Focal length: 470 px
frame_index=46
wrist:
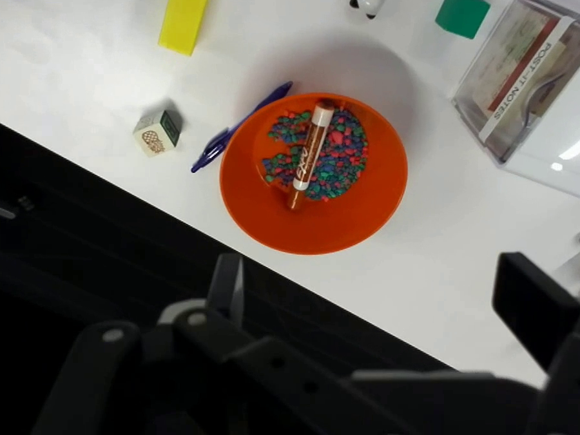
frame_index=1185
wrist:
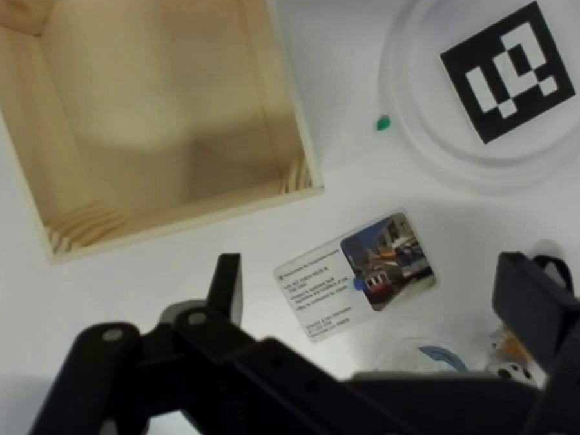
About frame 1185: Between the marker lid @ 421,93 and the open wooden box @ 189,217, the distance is 14.1 centimetres.
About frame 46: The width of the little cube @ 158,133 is 4.6 centimetres.
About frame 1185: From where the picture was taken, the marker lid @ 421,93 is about 25.5 centimetres away.
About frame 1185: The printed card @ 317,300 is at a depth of 28.1 centimetres.
